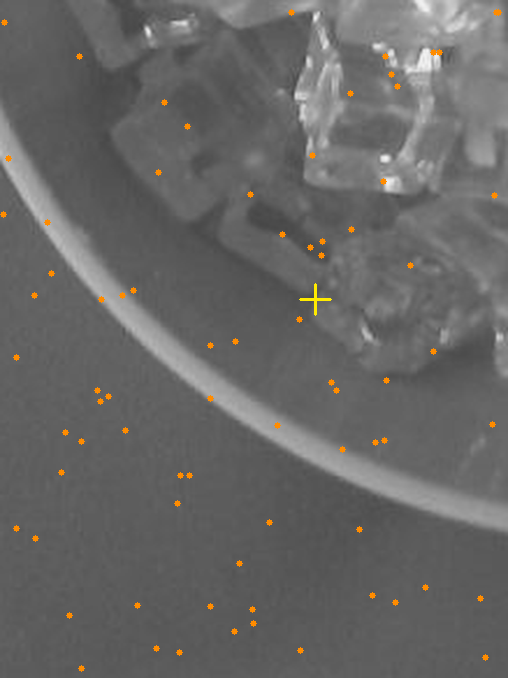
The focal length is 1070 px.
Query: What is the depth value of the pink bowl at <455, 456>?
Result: around 160mm
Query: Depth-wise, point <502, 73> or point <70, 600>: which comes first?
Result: point <502, 73>
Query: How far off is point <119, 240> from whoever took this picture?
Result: around 151mm
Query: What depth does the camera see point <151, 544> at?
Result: around 245mm
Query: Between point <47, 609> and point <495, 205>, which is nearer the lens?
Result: point <495, 205>
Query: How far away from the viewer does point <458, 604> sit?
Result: around 251mm
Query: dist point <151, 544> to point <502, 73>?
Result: around 127mm
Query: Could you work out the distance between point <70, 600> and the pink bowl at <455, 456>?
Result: around 118mm
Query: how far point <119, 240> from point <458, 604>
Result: around 139mm
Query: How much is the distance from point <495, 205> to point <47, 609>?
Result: around 133mm
